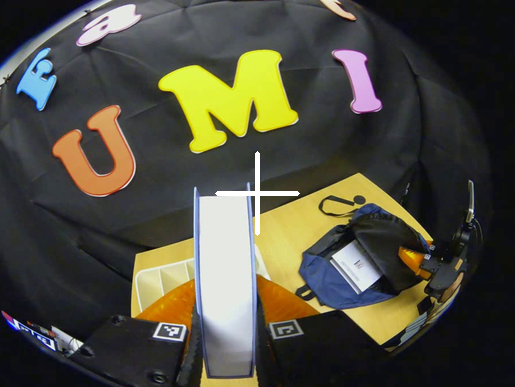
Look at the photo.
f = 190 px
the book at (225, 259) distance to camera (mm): 107
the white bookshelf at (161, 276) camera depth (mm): 372
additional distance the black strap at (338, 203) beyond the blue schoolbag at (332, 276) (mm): 251
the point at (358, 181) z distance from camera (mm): 751
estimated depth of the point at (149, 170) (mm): 474
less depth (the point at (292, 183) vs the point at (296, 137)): point at (296, 137)
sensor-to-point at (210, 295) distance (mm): 94
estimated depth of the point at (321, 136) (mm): 598
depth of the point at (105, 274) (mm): 574
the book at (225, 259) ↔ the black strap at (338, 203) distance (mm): 668
